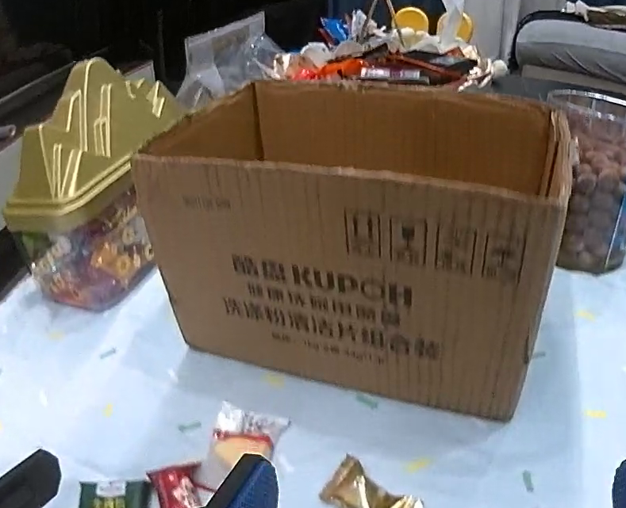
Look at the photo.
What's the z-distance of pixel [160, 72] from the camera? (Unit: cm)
173.0 cm.
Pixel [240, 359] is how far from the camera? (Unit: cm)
33.3 cm.
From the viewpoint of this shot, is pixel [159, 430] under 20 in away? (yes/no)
Yes.
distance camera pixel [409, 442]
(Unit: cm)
26.3 cm.
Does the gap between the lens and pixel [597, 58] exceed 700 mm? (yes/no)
Yes.
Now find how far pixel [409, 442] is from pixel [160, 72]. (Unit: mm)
1798 mm.
